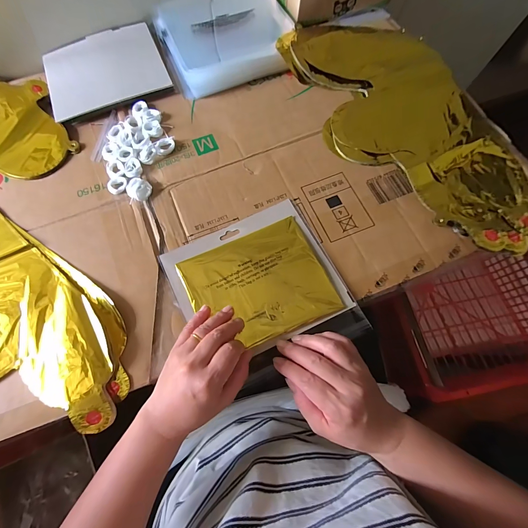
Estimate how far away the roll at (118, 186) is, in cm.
41.1
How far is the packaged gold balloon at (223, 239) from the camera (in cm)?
35.7
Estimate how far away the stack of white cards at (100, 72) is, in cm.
47.6
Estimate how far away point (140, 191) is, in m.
0.395
